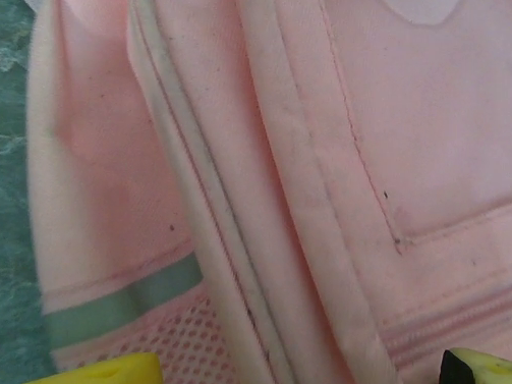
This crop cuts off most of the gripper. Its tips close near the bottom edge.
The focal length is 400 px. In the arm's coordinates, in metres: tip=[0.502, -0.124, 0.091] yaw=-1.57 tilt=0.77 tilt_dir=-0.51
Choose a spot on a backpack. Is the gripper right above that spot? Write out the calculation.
Backpack: pixel (431, 130)
Where the gripper would land: (294, 370)
Error right in the picture ≈ 0.037 m
Error up in the picture ≈ 0.062 m
Picture right, in the arm's axes = (cos(yaw), sin(yaw)) = (cos(-1.57), sin(-1.57)) = (0.001, -1.000)
Picture up, in the arm's axes = (-sin(yaw), cos(yaw)) = (1.000, 0.001)
Move = error right × picture right + error up × picture up = 0.037 × (0.001, -1.000) + 0.062 × (1.000, 0.001) = (0.062, -0.037) m
New position = tip + move = (0.502, -0.124) + (0.062, -0.037) = (0.564, -0.161) m
Length of the move = √(0.062² + (-0.037)²) = 0.072 m
Lined up (within 0.02 m)? 0.072 ≥ 0.02, so no
